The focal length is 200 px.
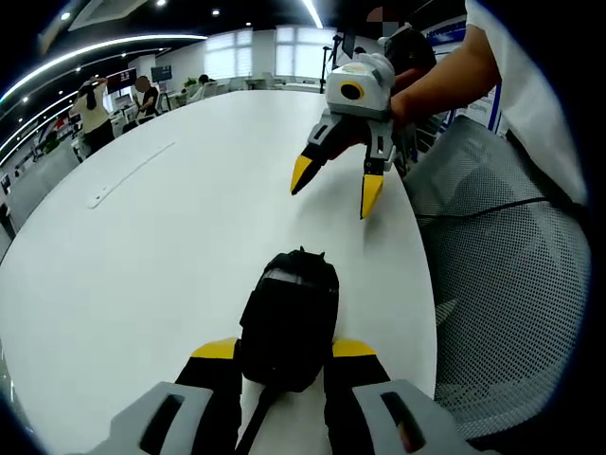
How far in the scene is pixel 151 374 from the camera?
0.111 m

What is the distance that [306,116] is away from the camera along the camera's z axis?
0.658 m

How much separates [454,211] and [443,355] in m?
0.204

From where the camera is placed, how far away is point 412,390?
0.048 m

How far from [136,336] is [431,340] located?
291mm

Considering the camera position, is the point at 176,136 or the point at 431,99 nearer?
the point at 431,99

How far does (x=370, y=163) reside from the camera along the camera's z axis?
0.211m

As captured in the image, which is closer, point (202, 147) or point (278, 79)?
point (202, 147)

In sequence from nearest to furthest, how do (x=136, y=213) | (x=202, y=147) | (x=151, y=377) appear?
1. (x=151, y=377)
2. (x=136, y=213)
3. (x=202, y=147)

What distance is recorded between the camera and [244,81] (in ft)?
11.577

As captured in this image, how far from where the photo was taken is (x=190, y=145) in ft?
1.388

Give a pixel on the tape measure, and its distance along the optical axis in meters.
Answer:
(289,317), 0.086 meters

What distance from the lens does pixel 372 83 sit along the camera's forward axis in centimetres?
15.2

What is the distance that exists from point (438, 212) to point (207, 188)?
37.5 centimetres

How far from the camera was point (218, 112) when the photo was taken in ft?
2.297

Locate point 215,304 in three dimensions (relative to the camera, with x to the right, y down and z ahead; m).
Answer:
(-0.072, 0.060, 0.169)

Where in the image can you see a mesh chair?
(511,276)

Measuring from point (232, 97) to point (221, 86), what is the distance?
130.45 inches

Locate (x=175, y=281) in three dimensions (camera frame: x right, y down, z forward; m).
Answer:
(-0.122, 0.043, 0.179)
